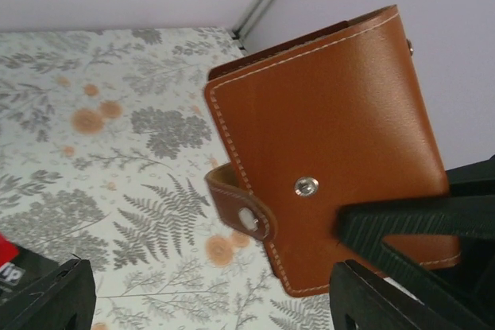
> If air were blown at the black VIP credit card at x=29, y=266 from the outside inward toward the photo's middle, which way would the black VIP credit card at x=29, y=266 be pushed, left or right?
Right
> Were the black VIP credit card at x=29, y=266 dragged directly away from the gripper, would it drift right or left in this view?
Left
